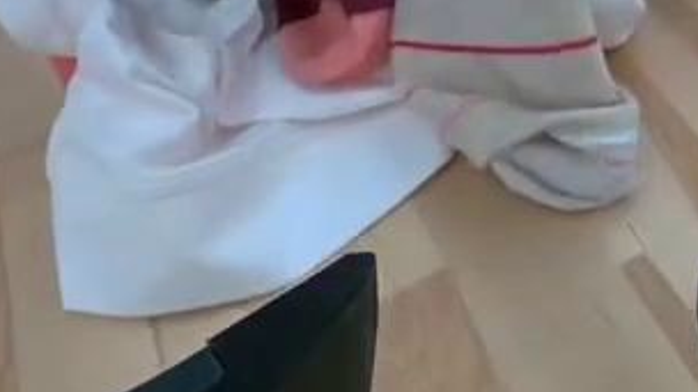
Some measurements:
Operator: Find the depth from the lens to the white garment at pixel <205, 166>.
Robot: It's roughly 10.0 in from the lens.
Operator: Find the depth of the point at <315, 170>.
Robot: It's roughly 9.8 in from the lens.
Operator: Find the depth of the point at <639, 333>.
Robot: It's roughly 7.6 in from the lens.
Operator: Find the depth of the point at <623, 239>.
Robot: It's roughly 8.2 in from the lens.
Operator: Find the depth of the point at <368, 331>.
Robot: It's roughly 3.9 in from the lens.
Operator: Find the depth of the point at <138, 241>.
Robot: It's roughly 10.0 in from the lens.
